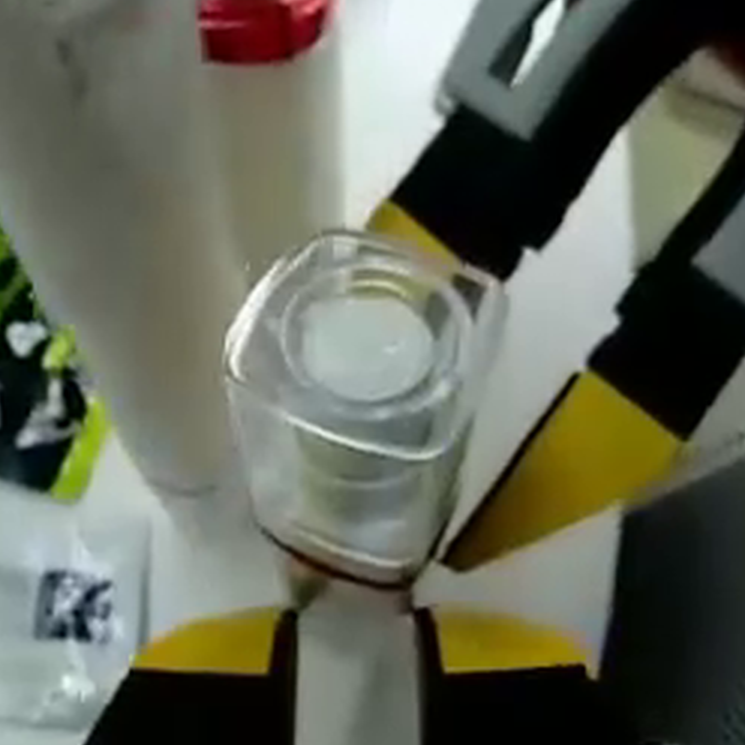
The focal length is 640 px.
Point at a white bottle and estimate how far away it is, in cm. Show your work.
Location: (358, 386)
Edge pixels: (224, 364), (469, 434)
Size in the image = sqrt((469 - 224)^2 + (434 - 364)^2) = 255 px
Real size: about 3.1 cm
Distance from the camera = focal length * real size / size in the image = 640 * 3.1 / 255 = 7.8 cm
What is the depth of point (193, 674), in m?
0.085
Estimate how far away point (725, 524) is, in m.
0.181
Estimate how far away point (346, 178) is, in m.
0.275
